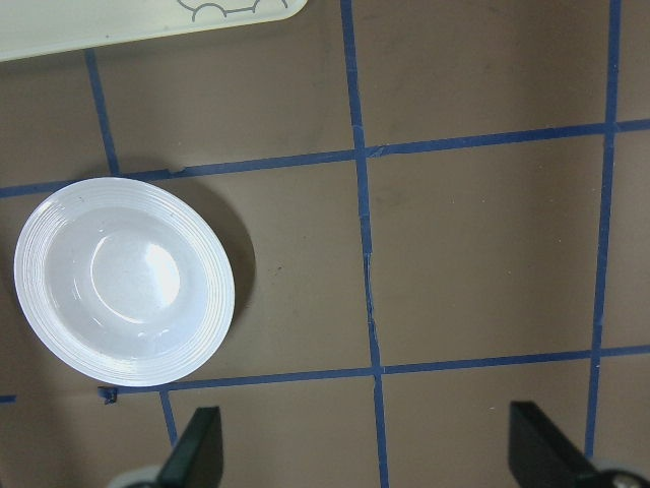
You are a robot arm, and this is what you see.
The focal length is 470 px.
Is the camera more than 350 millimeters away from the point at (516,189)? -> Yes
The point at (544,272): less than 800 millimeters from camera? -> Yes
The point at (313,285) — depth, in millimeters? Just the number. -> 498
